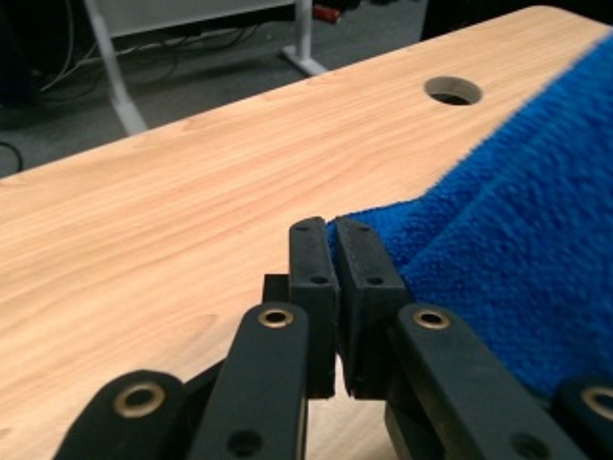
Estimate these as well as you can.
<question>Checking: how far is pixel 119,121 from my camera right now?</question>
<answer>139.3 cm.</answer>
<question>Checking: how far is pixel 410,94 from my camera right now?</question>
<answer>35.9 cm.</answer>
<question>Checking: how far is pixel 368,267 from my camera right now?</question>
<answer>8.4 cm.</answer>
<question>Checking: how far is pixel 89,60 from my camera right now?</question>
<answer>158.1 cm.</answer>
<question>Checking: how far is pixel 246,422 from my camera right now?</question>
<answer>5.1 cm.</answer>
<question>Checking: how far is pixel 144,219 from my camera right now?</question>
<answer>25.0 cm.</answer>
